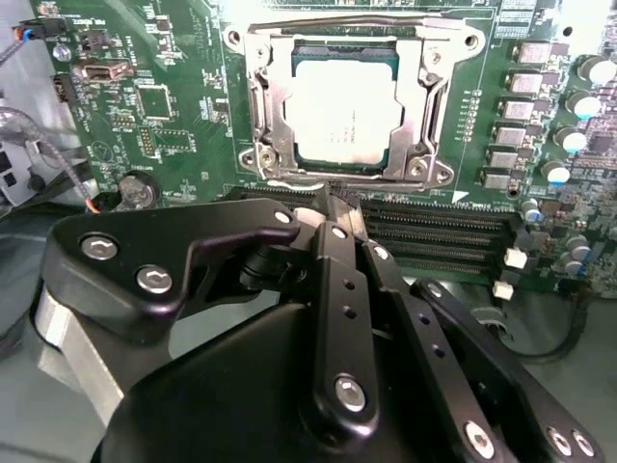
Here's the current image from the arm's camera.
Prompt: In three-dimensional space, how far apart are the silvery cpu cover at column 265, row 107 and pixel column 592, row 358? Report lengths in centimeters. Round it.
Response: 18 cm.

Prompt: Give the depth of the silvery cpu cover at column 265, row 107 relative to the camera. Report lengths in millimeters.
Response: 167 mm.

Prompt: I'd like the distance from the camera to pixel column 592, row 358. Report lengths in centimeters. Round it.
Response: 17 cm.

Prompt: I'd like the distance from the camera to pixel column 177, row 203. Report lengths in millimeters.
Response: 217 mm.

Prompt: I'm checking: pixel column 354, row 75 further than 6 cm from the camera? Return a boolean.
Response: True

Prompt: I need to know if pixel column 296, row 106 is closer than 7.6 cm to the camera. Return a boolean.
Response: False

